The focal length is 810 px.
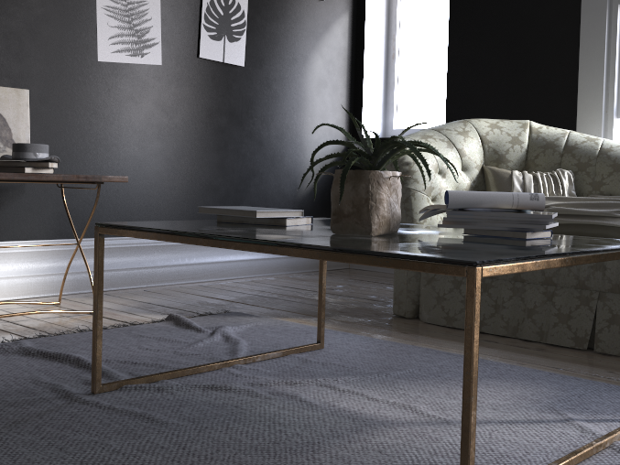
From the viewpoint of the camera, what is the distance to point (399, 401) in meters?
2.67

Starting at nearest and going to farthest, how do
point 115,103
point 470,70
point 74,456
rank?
point 74,456 → point 115,103 → point 470,70

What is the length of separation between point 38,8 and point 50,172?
1.14m

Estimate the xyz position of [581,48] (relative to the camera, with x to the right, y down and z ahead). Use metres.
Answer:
(1.77, -1.20, 5.16)

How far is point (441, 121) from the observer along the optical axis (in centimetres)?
651

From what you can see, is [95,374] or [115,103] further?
[115,103]

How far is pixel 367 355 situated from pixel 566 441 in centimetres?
119

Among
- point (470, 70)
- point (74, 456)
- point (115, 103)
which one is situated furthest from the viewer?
point (470, 70)

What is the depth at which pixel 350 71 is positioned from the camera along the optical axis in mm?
6642

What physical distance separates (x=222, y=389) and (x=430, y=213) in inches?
36.1

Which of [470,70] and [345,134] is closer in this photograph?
[345,134]

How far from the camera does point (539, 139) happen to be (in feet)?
15.6

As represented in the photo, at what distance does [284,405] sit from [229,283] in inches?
120

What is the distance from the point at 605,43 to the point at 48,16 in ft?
11.2

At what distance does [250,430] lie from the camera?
2.35 m

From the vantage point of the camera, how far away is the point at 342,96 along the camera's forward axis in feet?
21.6

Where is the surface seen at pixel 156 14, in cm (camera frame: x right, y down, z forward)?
(-99, -141, 525)

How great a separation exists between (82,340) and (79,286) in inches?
57.2

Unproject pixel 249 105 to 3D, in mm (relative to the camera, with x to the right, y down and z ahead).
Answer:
(-435, -918, 5882)

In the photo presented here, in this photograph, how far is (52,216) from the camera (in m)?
4.85

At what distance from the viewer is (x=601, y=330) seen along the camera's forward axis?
11.6 feet

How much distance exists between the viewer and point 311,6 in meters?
6.27

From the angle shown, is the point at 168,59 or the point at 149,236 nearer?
the point at 149,236
